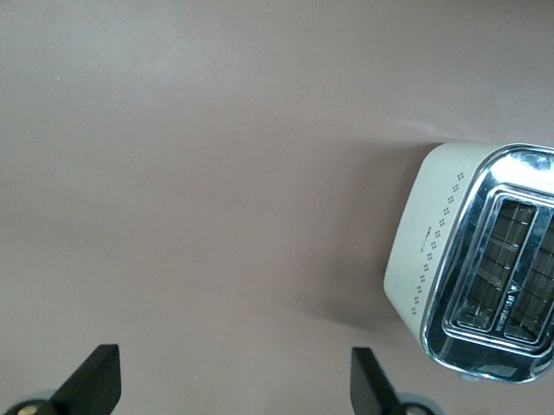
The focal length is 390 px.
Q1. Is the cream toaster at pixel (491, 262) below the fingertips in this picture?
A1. no

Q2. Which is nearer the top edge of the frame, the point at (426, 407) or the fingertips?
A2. the fingertips

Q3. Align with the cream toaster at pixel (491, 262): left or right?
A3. right

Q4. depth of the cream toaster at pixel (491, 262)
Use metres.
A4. 0.427 m

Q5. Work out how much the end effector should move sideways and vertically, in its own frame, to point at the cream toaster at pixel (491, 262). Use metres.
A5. right: 0.261 m, down: 0.025 m

